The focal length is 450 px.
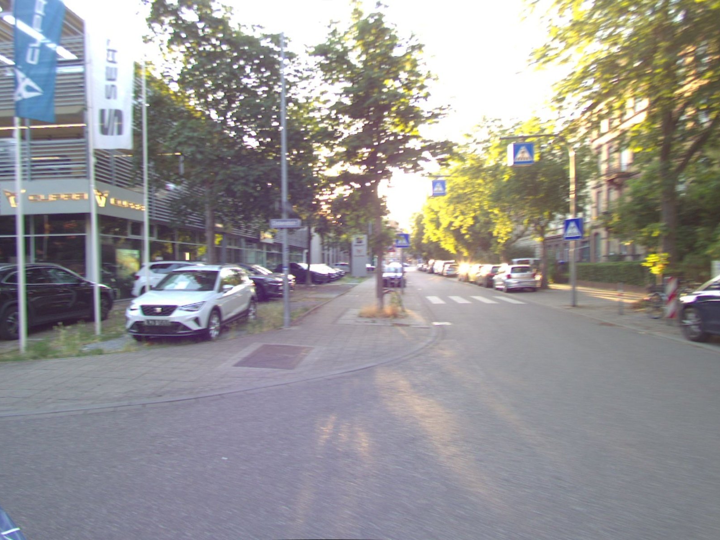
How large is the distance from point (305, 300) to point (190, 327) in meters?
11.3

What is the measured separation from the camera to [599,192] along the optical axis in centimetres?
4196

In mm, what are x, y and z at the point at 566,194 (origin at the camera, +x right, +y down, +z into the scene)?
(11625, -4144, 26177)

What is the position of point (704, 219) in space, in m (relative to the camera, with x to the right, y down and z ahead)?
(14.02, -2.00, 19.33)

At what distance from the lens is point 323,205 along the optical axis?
521 inches

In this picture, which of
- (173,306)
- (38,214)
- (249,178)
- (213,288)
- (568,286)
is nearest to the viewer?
(173,306)

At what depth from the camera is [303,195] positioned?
12049 millimetres

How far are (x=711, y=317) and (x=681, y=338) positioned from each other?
89 centimetres

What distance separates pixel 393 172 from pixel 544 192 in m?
15.2

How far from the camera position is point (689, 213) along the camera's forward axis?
1892 centimetres

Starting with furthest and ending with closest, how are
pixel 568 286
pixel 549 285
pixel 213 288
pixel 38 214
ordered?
pixel 568 286 → pixel 549 285 → pixel 38 214 → pixel 213 288

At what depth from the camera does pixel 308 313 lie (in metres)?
14.0

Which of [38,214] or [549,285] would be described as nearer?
[38,214]

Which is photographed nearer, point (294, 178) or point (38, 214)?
point (294, 178)

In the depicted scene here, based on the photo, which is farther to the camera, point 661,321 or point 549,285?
point 549,285

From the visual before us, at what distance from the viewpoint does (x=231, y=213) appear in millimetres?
15158

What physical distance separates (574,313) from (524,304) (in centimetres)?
303

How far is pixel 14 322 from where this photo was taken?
30.1ft

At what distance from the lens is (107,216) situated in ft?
47.6

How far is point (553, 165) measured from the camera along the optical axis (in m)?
24.0

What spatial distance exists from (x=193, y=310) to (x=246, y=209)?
7774 millimetres

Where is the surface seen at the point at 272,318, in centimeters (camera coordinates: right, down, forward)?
(-233, 124, 1173)

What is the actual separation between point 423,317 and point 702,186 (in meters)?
12.3
